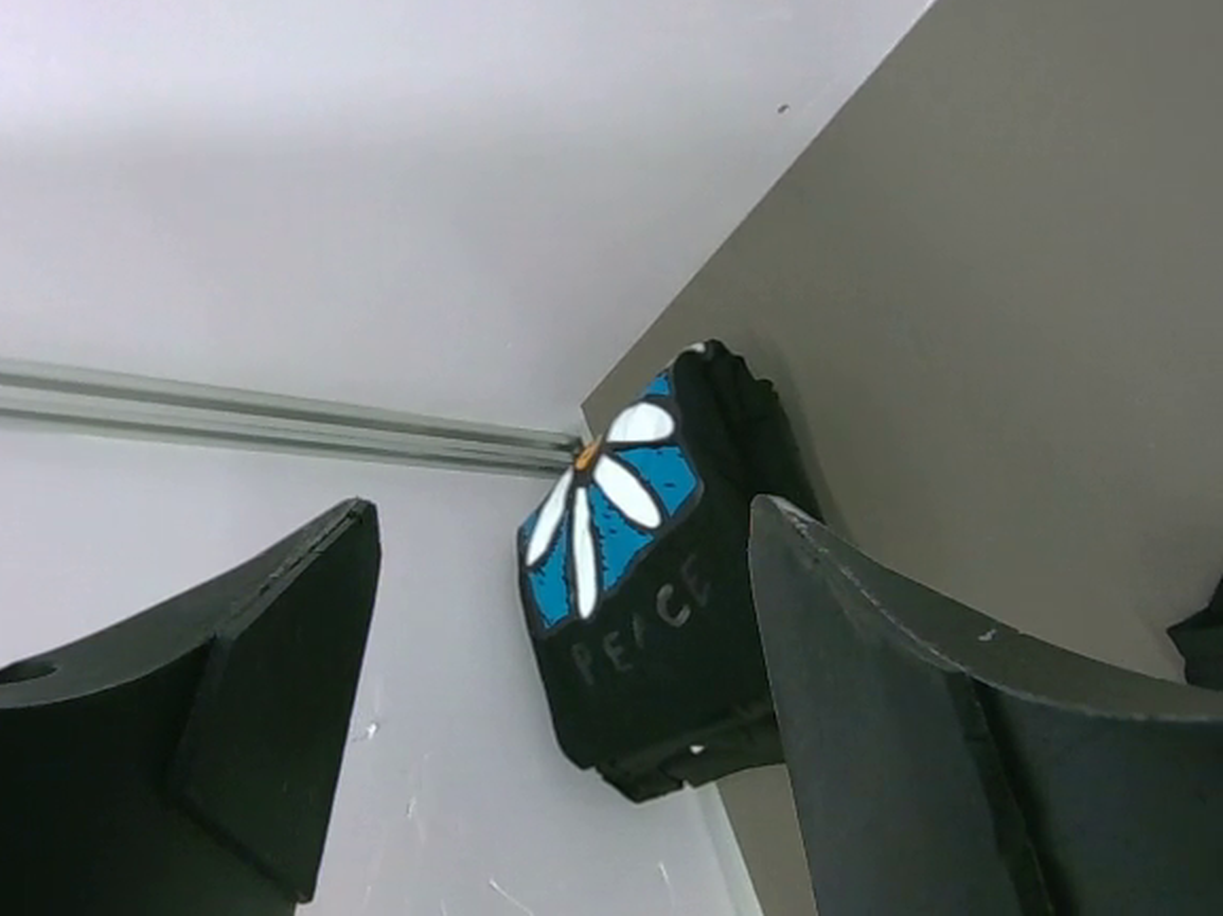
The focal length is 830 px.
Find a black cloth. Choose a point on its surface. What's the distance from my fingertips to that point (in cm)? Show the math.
Where the fingertips would meet: at (560, 515), depth ~ 14.9 cm
Black cloth: at (651, 662), depth ~ 51.1 cm
Ahead = object depth - fingertip depth = 51.1 - 14.9 = 36.2 cm
Right of the fingertips ~ 5.8 cm
Down from the fingertips ~ 13.8 cm
Straight-line distance = sqrt(ahead**2 + right**2 + down**2) = sqrt(36.2**2 + 5.8**2 + 13.8**2) = 39.2 cm
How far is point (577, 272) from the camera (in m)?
0.58
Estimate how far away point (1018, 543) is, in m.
0.40
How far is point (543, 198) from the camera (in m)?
0.52
